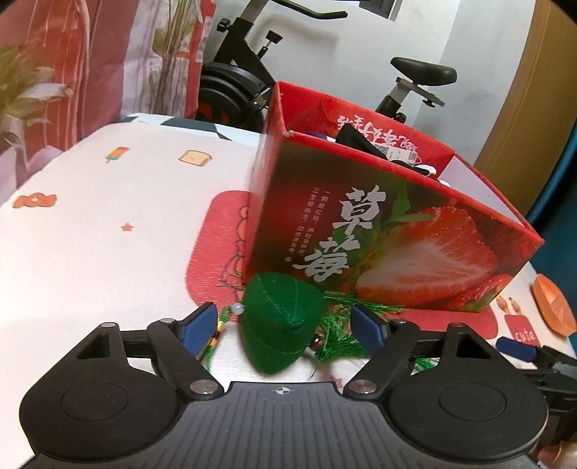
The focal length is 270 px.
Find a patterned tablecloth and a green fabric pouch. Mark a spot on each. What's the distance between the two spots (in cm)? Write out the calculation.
Patterned tablecloth: at (108, 235), depth ≈ 20.8 cm
Green fabric pouch: at (278, 310), depth ≈ 14.3 cm
Difference across the image ≈ 16.2 cm
Depth difference = 20.8 - 14.3 = 6.5 cm
Total distance = sqrt(difference across the image^2 + depth difference^2) = sqrt(16.2^2 + 6.5^2) = 17.5 cm
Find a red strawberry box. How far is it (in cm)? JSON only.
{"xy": [397, 238], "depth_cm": 18.2}
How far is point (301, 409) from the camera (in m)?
0.05
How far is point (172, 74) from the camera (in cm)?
51.9
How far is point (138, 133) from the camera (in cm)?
37.3
